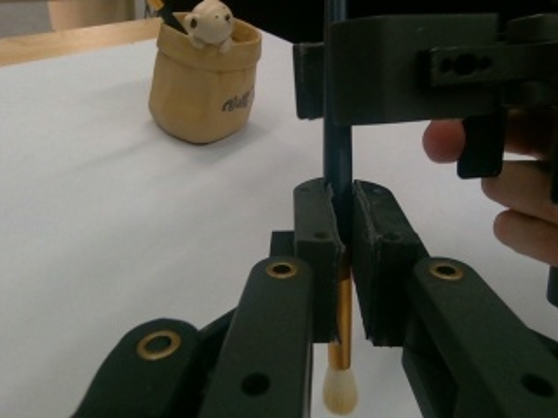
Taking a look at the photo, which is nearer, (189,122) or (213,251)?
(213,251)

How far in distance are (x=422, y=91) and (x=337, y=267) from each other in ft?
0.18

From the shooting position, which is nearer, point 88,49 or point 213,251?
point 213,251

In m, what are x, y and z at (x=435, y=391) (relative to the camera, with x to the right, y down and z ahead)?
(0.028, 0.033, 0.066)

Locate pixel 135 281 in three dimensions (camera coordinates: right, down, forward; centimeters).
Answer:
(-7.3, 3.7, 19.8)

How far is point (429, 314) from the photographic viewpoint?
0.212 ft

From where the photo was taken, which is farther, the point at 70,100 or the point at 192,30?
the point at 70,100

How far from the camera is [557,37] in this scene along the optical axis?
0.09m

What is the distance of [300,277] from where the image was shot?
7.2 cm

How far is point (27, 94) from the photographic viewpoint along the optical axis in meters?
0.31

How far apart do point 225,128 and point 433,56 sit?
223 mm

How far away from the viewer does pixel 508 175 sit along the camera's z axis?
0.14 m

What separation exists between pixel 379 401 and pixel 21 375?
152mm

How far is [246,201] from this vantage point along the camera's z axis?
0.26m

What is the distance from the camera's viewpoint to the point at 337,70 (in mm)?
89

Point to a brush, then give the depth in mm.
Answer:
[337,175], 94 mm

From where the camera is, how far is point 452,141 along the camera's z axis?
5.37 inches

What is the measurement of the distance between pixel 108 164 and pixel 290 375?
24.6cm
